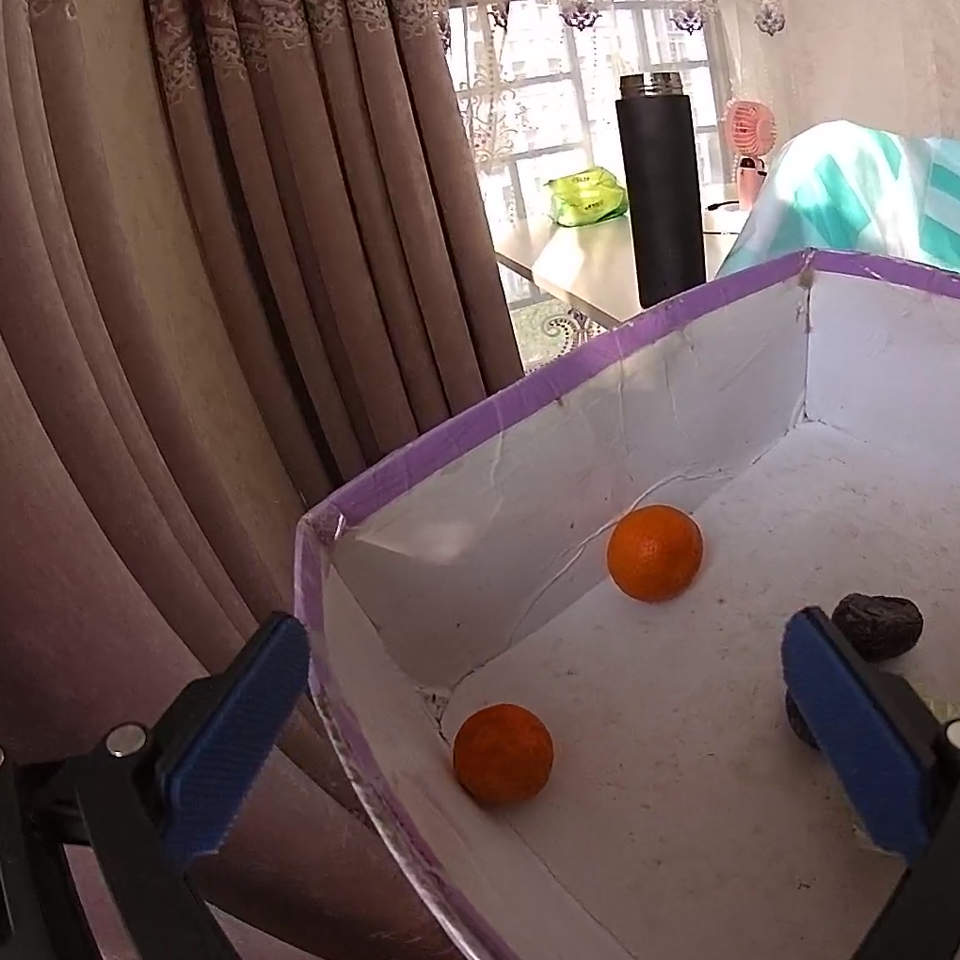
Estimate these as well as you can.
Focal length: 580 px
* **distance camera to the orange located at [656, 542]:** 24.7 cm
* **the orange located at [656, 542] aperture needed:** 4.3 cm
